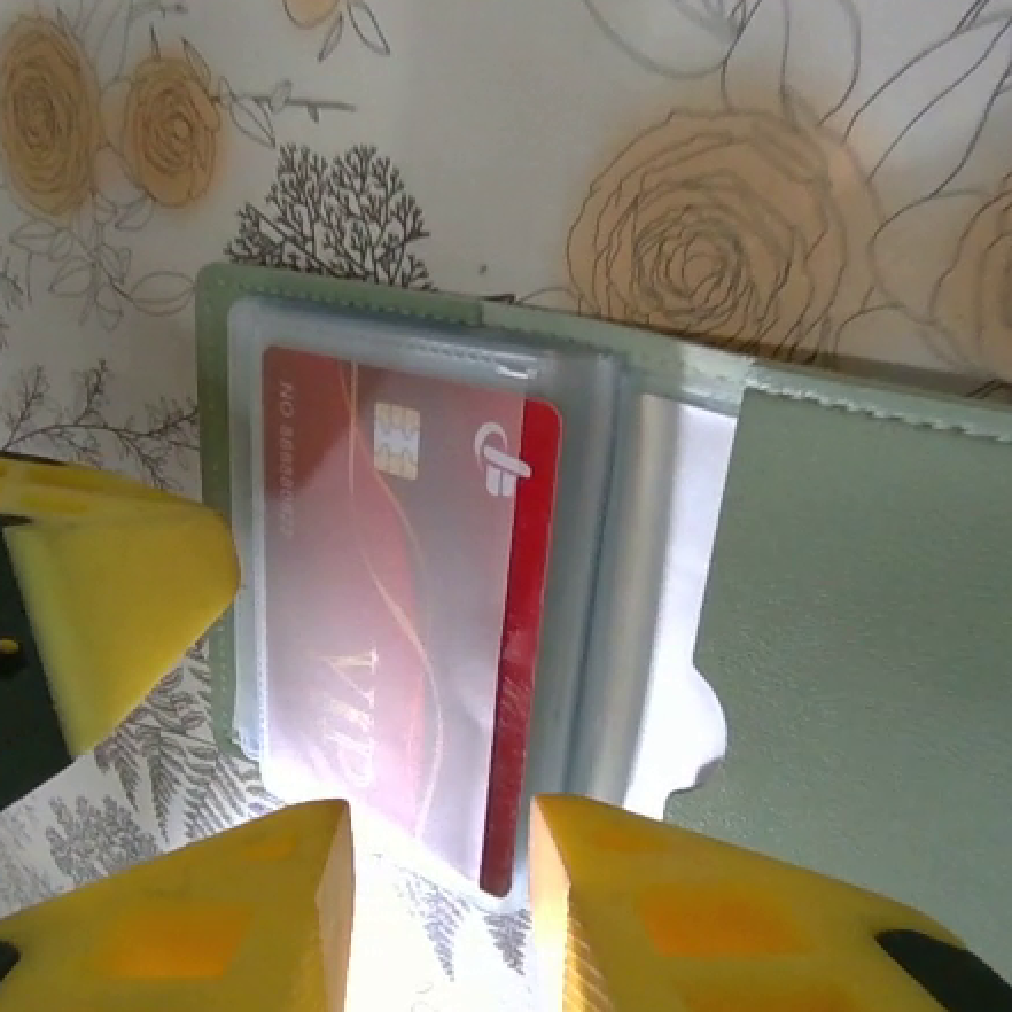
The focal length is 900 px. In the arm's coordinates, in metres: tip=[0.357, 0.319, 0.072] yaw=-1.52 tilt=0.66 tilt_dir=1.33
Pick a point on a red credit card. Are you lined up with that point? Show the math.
Red credit card: pixel (402, 590)
Going straight down, the gripper lands at: (639, 667)
Error right in the image ≈ -0.038 m
Error up in the image ≈ 0.007 m
Image right, in the arm's axes = (cos(yaw), sin(yaw)) = (cos(-1.52), sin(-1.52)) = (0.051, -0.999)
Image up, in the arm's axes = (-sin(yaw), cos(yaw)) = (0.999, 0.051)
Move = error right * image right + error up * image up = -0.038 * (0.051, -0.999) + 0.007 * (0.999, 0.051) = (0.005, 0.038) m
Target = tip + move = (0.357, 0.319) + (0.005, 0.038) = (0.362, 0.357) m
Length of the move = sqrt(0.005^2 + 0.038^2) = 0.038 m
Lined up (within 0.02 m)? 0.038 >= 0.02, so no
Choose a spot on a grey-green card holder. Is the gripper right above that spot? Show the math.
Grey-green card holder: pixel (930, 636)
Going straight down, the gripper lands at: (639, 667)
Error right in the image ≈ 0.037 m
Error up in the image ≈ 0.015 m
Image right, in the arm's axes = (cos(yaw), sin(yaw)) = (cos(-1.52), sin(-1.52)) = (0.051, -0.999)
Image up, in the arm's axes = (-sin(yaw), cos(yaw)) = (0.999, 0.051)
Move = error right * image right + error up * image up = 0.037 * (0.051, -0.999) + 0.015 * (0.999, 0.051) = (0.017, -0.036) m
Target = tip + move = (0.357, 0.319) + (0.017, -0.036) = (0.374, 0.283) m
Length of the move = sqrt(0.017^2 + (-0.036)^2) = 0.040 m
Lined up (within 0.02 m)? 0.040 >= 0.02, so no
